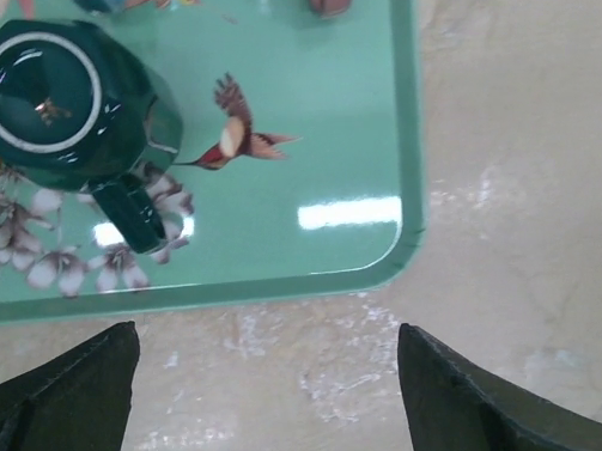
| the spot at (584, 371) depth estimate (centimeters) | 35.9 |
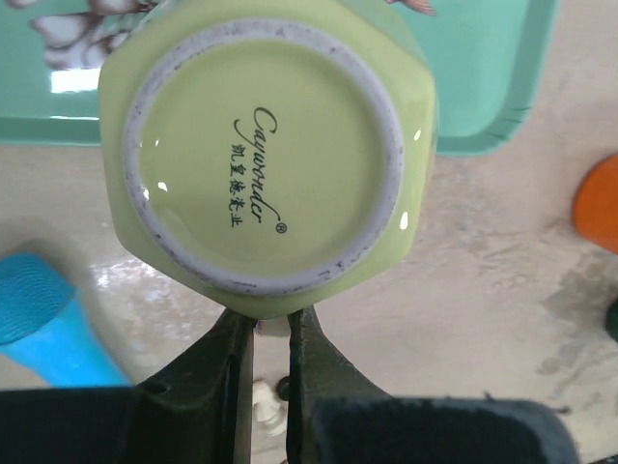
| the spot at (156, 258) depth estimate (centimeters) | 8.1 |
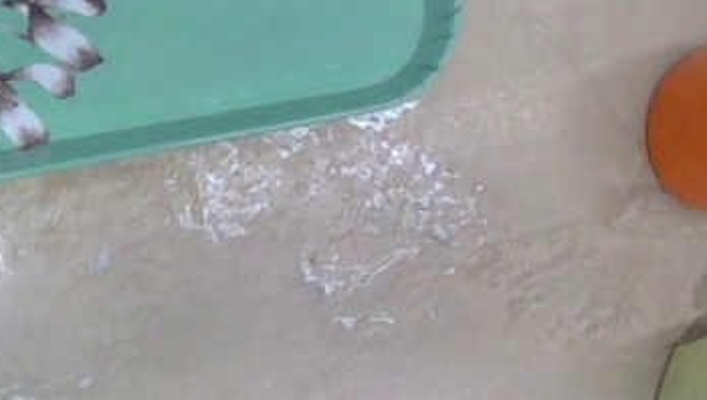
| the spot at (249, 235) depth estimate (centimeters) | 37.8 |
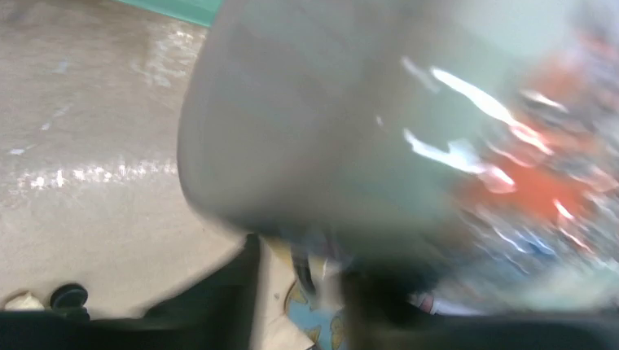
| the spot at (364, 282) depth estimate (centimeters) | 9.0 |
